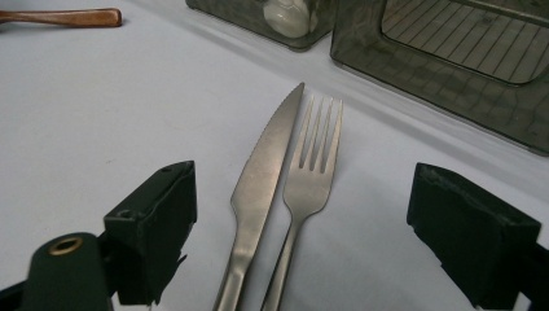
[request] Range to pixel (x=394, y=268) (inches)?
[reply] 4.8
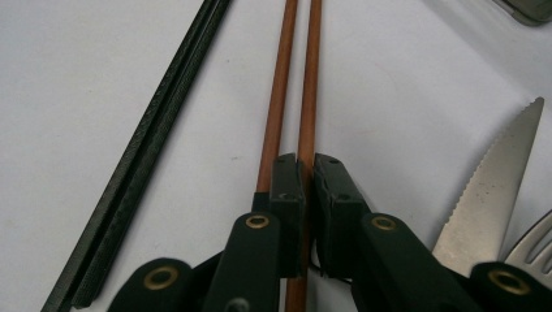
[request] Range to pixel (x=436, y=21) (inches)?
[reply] 5.5
